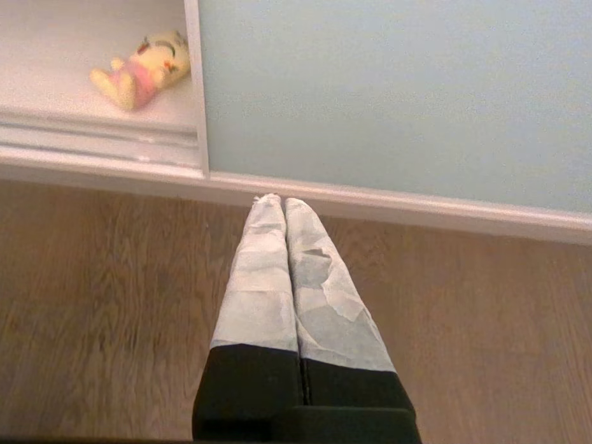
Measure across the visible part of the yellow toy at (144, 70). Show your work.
Actual span: about 8.0 cm
Endpoints: (133, 52), (159, 94)
Apparent span = sqrt((159 - 133)^2 + (94 - 52)^2) = 49 px
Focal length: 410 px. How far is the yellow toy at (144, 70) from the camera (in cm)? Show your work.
Depth = focal length * actual span / apparent span = 410 * 8.0 / 49 = 66.9 cm
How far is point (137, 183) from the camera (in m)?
0.728
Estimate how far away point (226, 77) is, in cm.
48.5
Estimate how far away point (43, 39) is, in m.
0.783
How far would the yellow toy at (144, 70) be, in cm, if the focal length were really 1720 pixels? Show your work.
Depth = focal length * actual span / apparent span = 1720 * 8.0 / 49 = 280.8 cm
